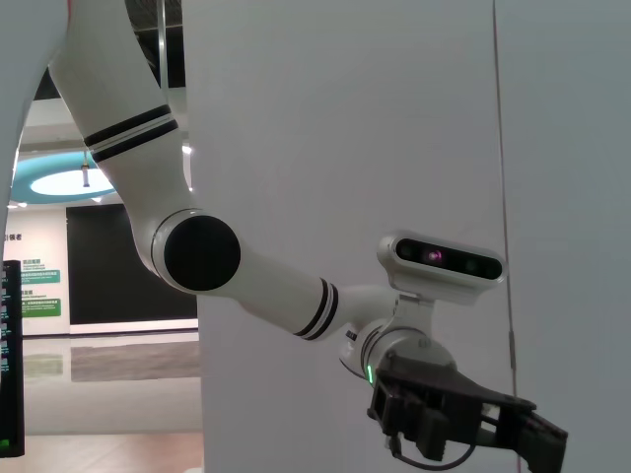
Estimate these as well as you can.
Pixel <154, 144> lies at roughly 0.423 m from the camera.
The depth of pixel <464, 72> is 0.737 m.
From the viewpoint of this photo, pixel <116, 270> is 4.480 m away.
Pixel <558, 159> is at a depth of 0.722 m.
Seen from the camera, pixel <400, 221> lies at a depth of 0.740 m.
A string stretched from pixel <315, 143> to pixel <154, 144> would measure 0.353 m.
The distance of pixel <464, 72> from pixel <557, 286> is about 0.282 m.
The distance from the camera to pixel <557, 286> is 0.717 m.
